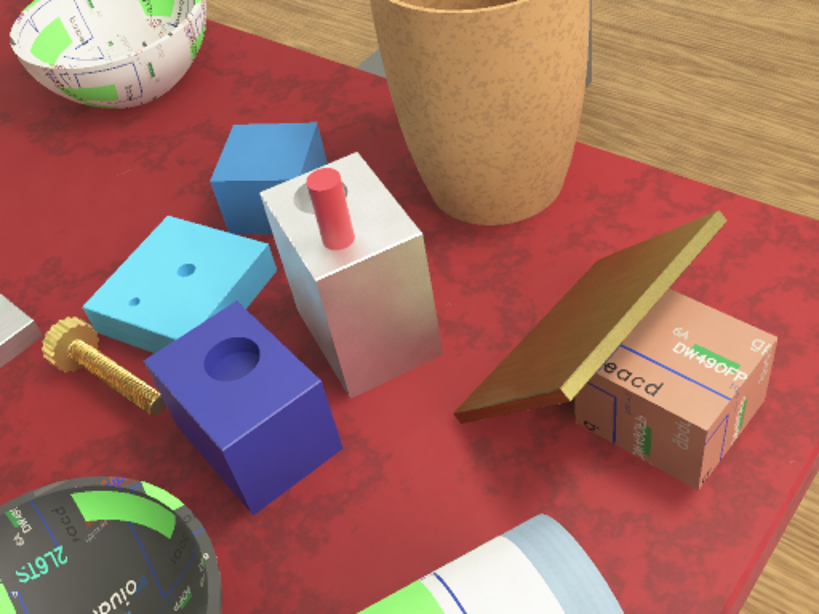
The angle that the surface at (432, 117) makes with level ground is 86°.
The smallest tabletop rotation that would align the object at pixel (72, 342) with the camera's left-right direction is 39°.
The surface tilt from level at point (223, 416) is 0°.
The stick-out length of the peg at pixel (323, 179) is 3 cm.
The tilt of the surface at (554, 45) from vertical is 1°.
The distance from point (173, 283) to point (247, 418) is 12 cm.
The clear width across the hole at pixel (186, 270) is 1 cm.
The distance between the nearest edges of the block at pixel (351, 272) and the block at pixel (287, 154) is 4 cm.
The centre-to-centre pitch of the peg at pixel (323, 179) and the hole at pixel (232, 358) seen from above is 6 cm.
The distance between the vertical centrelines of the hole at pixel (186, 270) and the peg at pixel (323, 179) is 10 cm.
